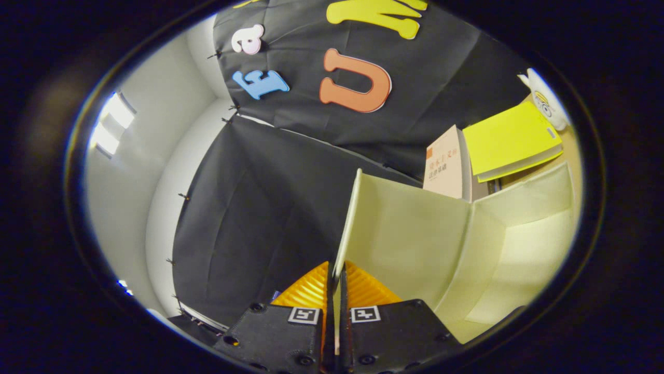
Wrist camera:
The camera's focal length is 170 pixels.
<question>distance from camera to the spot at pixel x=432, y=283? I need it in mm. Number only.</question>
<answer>166</answer>
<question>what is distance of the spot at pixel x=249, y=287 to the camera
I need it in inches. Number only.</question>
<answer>31.8</answer>
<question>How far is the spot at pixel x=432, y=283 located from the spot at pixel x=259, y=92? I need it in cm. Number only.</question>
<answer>108.6</answer>
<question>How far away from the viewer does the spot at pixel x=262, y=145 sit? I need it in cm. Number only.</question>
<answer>90.3</answer>
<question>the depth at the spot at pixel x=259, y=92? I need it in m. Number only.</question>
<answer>0.689</answer>
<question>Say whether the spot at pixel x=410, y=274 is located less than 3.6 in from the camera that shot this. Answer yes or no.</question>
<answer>no</answer>
